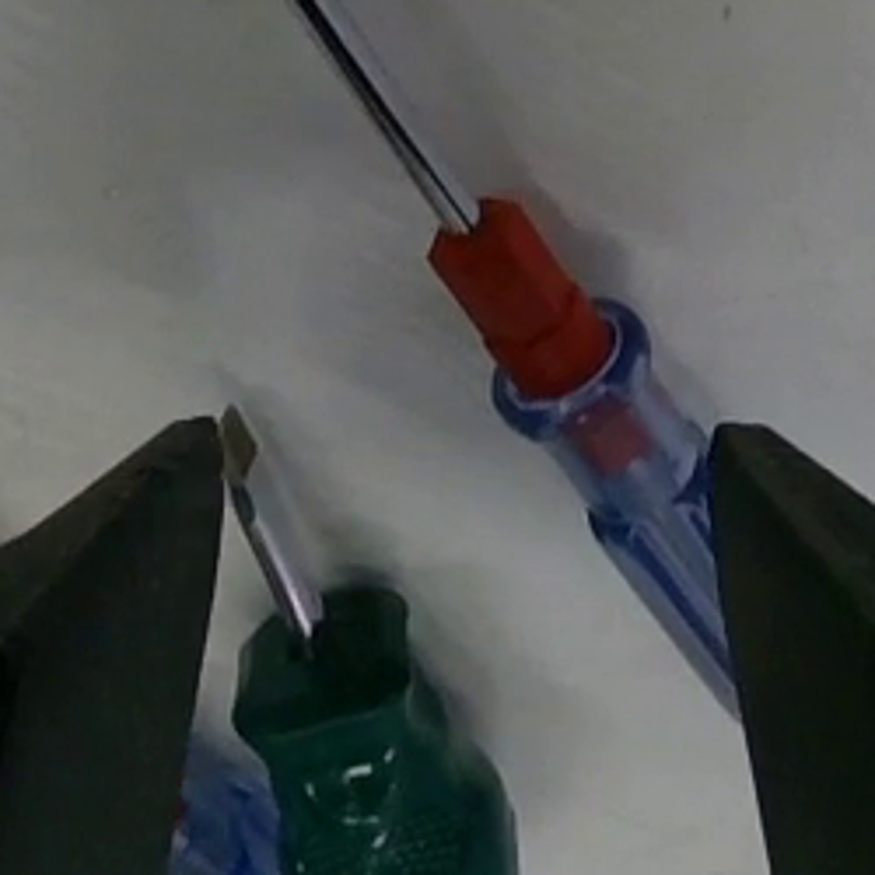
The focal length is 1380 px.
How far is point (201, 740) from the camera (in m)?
0.20
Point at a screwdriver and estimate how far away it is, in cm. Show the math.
Pixel: (397, 806)
Edges: (240, 731), (419, 672)
Size in pixels = √((419 - 240)² + (731 - 672)²) = 188 px
Actual size ≈ 2.4 cm
Distance from the camera = focal length · actual size / size in pixels = 1380 · 2.4 / 188 = 17.6 cm
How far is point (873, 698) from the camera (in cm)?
8.8
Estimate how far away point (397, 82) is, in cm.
15.3
